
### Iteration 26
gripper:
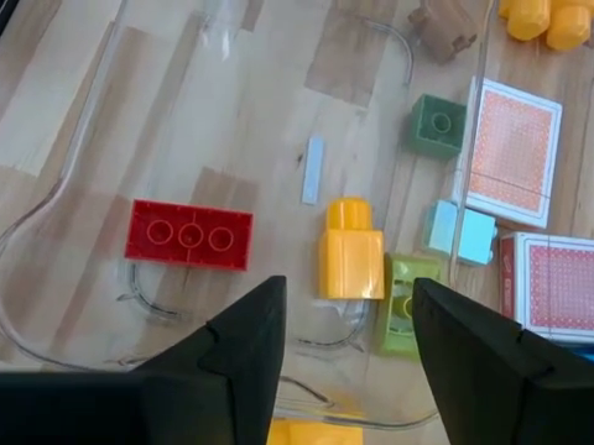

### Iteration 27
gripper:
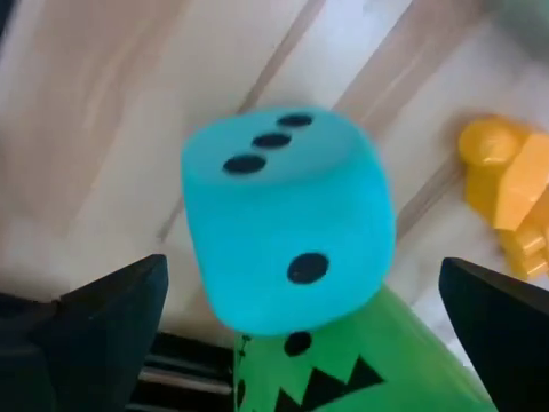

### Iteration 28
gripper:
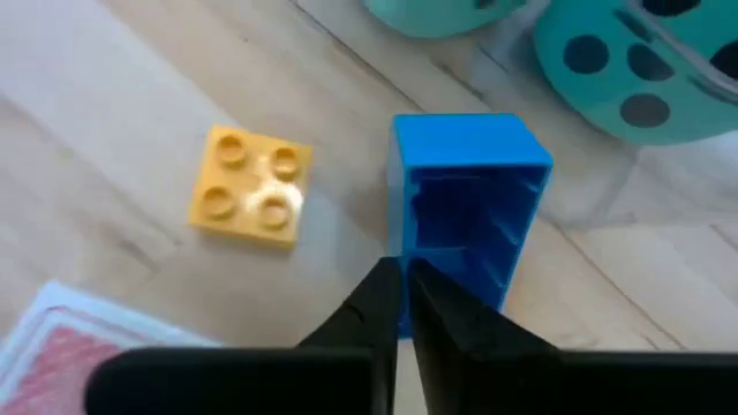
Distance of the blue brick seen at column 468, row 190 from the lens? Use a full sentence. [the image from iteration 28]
The blue brick seen at column 468, row 190 has a depth from the camera of 12.5 cm.

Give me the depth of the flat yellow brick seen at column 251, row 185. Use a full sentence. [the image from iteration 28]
The z-distance from the camera to the flat yellow brick seen at column 251, row 185 is 11.1 cm.

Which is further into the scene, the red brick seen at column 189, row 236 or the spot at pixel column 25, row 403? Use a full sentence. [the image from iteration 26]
As for the red brick seen at column 189, row 236 and the spot at pixel column 25, row 403, the farther away is the red brick seen at column 189, row 236.

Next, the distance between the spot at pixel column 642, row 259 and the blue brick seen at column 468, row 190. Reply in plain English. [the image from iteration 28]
Straight-line distance, the spot at pixel column 642, row 259 to the blue brick seen at column 468, row 190: 10.1 cm.

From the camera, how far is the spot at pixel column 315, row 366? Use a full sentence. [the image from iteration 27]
Seen from the camera, the spot at pixel column 315, row 366 lies at a depth of 17.4 cm.

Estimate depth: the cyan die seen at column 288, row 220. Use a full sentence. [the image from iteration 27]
Looking through the camera, the cyan die seen at column 288, row 220 is about 13.0 cm away.

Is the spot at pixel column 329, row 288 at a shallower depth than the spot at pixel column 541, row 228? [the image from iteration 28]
yes

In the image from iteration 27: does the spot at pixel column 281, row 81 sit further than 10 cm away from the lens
yes

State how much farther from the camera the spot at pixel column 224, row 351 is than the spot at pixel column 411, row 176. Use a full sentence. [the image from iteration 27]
Along the optical axis, the spot at pixel column 224, row 351 is offset behind the spot at pixel column 411, row 176 by 4.2 cm.

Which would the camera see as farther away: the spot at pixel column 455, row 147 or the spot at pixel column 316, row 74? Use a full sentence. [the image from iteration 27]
Depth comparison of the spot at pixel column 455, row 147 and the spot at pixel column 316, row 74: the farther is the spot at pixel column 455, row 147.

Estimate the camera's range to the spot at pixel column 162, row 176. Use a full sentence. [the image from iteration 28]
The spot at pixel column 162, row 176 appears at a camera distance of 12.5 cm.

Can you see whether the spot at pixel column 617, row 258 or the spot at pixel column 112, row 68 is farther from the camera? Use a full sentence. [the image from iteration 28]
Between the spot at pixel column 617, row 258 and the spot at pixel column 112, row 68, the greater distance from the camera belongs to the spot at pixel column 617, row 258.

